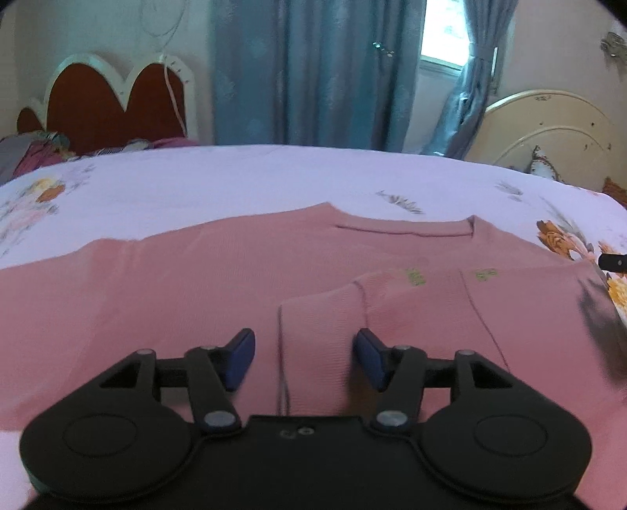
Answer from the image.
Say the depth of the spot at pixel (64, 291). Use centimetres. Roughly is fine. Reply in plain English.

18 cm from the camera.

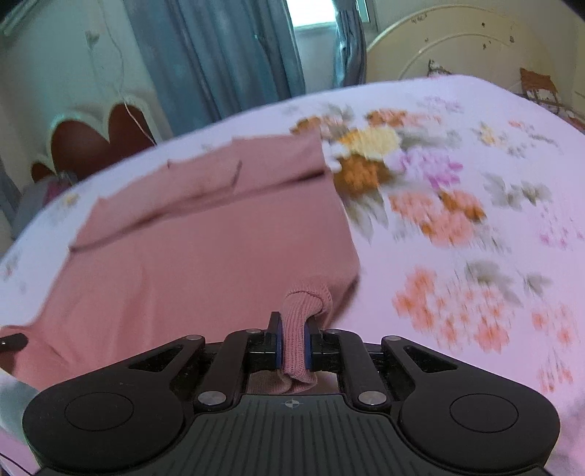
Say the depth of the spot at pixel (391, 166). Use centimetres. Roughly is fine. Reply in plain English.

37 cm from the camera.

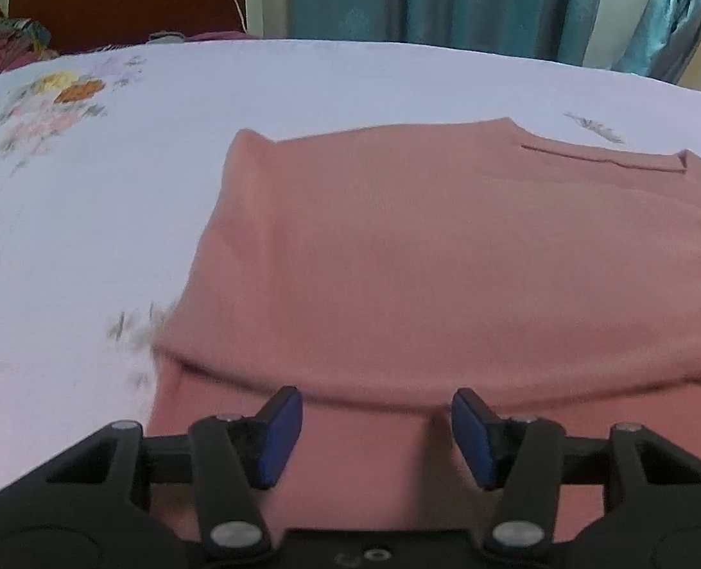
Say the depth of the spot at pixel (138, 40). Use centimetres. Roughly is fine. Reply in plain English.

127 cm from the camera.

